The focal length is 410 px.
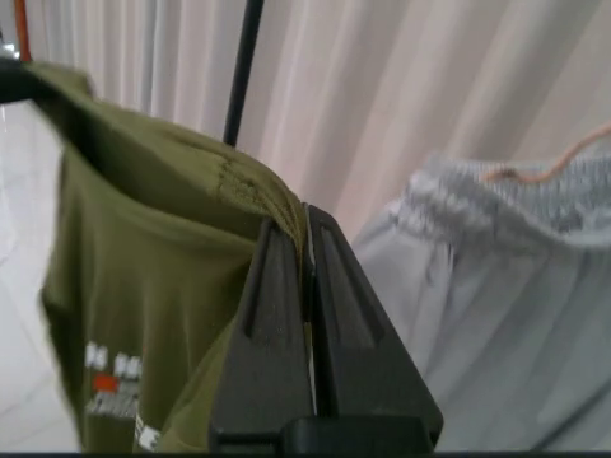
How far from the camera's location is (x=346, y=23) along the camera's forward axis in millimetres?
1143

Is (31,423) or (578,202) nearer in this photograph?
(578,202)

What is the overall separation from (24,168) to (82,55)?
2.874 ft

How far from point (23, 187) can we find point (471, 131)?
5.577 ft

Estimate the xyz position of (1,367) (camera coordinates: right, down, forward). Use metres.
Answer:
(-0.789, 0.361, 0.989)

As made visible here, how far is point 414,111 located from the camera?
1.108m

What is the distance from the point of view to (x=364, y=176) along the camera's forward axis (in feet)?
4.165

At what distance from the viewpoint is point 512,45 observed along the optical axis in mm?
923

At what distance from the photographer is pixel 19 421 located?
2.942ft

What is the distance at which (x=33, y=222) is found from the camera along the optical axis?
4.855 ft

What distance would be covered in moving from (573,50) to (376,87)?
453 mm

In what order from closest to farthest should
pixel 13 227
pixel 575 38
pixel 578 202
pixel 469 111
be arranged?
pixel 578 202 → pixel 575 38 → pixel 469 111 → pixel 13 227

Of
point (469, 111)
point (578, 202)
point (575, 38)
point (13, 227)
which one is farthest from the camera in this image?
point (13, 227)

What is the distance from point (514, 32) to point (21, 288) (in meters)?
1.497

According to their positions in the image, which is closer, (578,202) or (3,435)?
(578,202)

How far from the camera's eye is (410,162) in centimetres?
114.9

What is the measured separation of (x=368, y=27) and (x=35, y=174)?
5.040 ft

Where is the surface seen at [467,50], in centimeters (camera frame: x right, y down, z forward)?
(36.9, -41.0, 98.5)

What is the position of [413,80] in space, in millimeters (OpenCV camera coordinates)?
(272, -380, 1090)

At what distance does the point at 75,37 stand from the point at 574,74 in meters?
2.437

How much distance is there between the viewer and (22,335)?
108.1 cm

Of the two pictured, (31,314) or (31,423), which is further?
(31,314)

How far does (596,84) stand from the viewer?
853 millimetres
